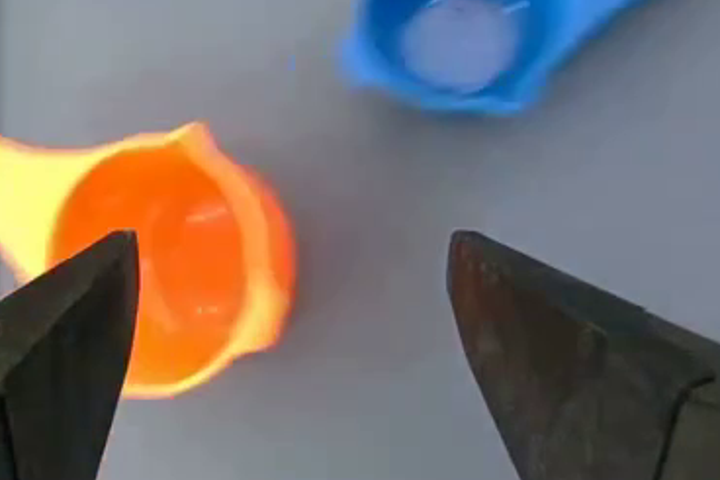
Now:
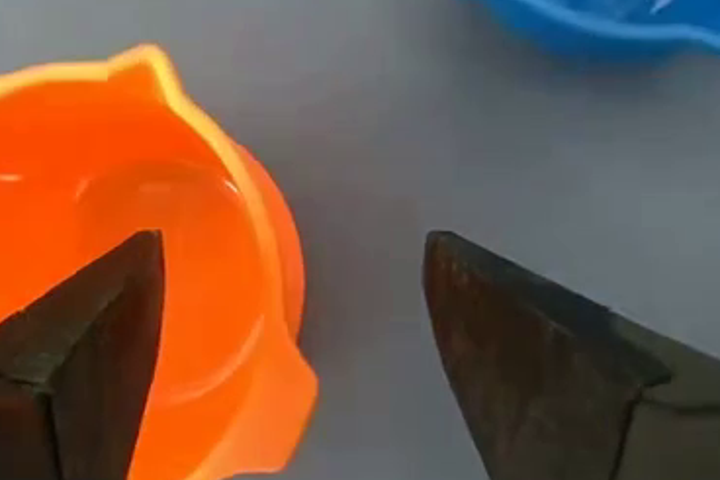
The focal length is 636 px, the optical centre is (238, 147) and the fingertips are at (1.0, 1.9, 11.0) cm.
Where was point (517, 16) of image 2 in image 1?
[395, 97]
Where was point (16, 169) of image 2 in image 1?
[118, 204]
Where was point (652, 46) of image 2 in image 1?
[464, 111]
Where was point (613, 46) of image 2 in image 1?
[449, 110]
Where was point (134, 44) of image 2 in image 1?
[186, 121]
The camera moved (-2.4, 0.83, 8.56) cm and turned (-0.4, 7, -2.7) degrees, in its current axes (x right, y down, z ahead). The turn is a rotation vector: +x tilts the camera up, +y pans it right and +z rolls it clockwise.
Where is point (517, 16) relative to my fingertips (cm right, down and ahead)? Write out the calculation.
Match in image 1: (395, 97)
Lens distortion: small
With the camera's turn undone = (395, 97) rotated by (0.4, -7, 2.7) degrees = (317, 99)
Disparity in x = 317 - 517 = -200 px
Pixels from centre = 317 - 238 = 79 px
Depth = (focal length * move right - pixels from centre * move ahead) / disparity = (636 * (-2.4) - 79 * 8.56) / (-200) = (-1526.4 - 676.24) / (-200) = -2202.64 / (-200) = 11.0 cm
Right of the camera = (x - centre x) * depth / focal length = (517 - 238) * 11.0 / 636 = 4.8 cm
Down from the camera = (y - centre y) * depth / focal length = (16 - 147) * 11.0 / 636 = -2.3 cm
Offset = (right, down, depth) - fingertips = (4.8, -2.3, 11.0) - (1.0, 1.9, 11.0) = (3.8, -4.2, 0.0) cm
Between the fingers? no
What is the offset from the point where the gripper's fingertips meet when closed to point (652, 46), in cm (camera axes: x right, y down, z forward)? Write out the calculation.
Match in image 1: (464, 111)
Lens distortion: small
With the camera's turn undone = (464, 111) rotated by (0.4, -7, 2.7) degrees = (381, 116)
Disparity in x = 381 - 652 = -271 px
Pixels from centre = 381 - 238 = 143 px
Depth = (focal length * move right - pixels from centre * move ahead) / disparity = (636 * (-2.4) - 143 * 8.56) / (-271) = (-1526.4 - 1224.08) / (-271) = -2750.48 / (-271) = 10.1 cm
Right of the camera = (x - centre x) * depth / focal length = (652 - 238) * 10.1 / 636 = 6.6 cm
Down from the camera = (y - centre y) * depth / focal length = (46 - 147) * 10.1 / 636 = -1.6 cm
Offset = (right, down, depth) - fingertips = (6.6, -1.6, 10.1) - (1.0, 1.9, 11.0) = (5.6, -3.5, -0.9) cm
Between the fingers? no
